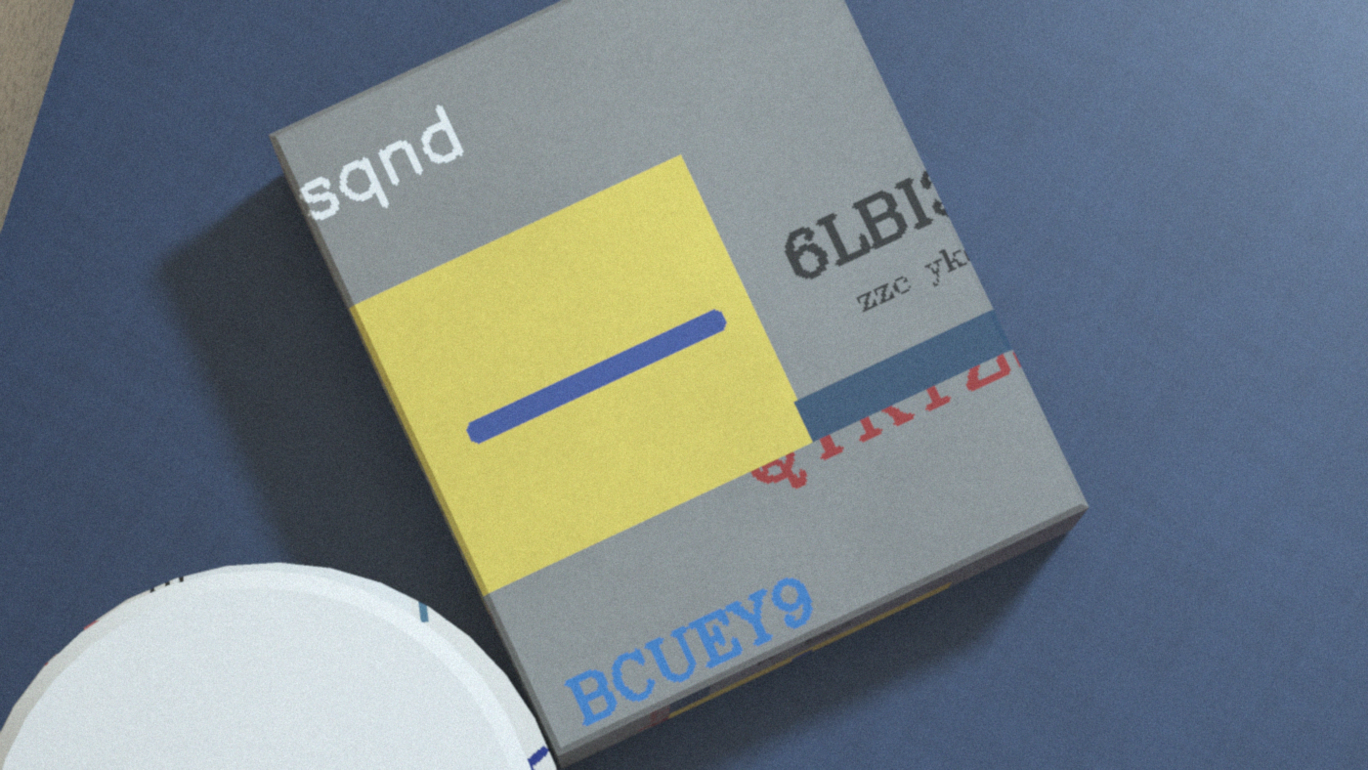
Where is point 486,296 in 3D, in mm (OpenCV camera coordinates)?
(-25, -11, 644)

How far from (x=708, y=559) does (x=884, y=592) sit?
0.074 feet

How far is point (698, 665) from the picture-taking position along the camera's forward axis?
637 mm

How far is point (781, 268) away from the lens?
0.644m

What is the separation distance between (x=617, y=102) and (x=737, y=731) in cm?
8.4

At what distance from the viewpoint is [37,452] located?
668mm

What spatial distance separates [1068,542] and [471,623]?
0.079 m

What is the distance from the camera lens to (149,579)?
66.6 cm

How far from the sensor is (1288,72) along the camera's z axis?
677 mm

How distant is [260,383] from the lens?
2.198ft

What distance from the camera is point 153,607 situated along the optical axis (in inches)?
21.63

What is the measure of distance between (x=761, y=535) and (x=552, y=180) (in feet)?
0.172

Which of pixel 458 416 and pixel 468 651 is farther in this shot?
pixel 458 416

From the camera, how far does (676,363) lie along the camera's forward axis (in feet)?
2.108

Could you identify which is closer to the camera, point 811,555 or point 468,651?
point 468,651

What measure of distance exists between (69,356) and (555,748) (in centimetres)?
8.8

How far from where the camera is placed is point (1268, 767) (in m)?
0.664

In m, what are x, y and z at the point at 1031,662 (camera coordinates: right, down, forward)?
(0.045, 0.036, 0.666)

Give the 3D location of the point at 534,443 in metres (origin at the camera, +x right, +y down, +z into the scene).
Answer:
(-0.019, 0.007, 0.641)

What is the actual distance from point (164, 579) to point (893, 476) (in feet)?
0.324

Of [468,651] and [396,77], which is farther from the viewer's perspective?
[396,77]
